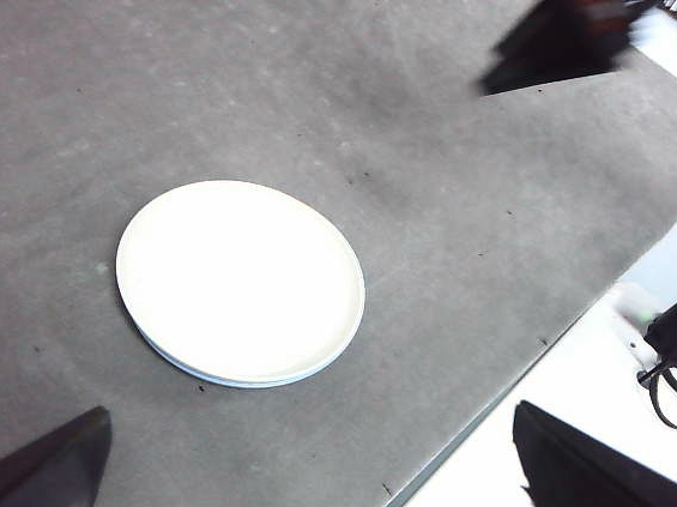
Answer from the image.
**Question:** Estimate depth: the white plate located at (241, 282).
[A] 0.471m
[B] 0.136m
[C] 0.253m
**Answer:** A

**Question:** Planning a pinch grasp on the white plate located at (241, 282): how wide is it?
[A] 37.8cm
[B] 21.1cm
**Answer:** B

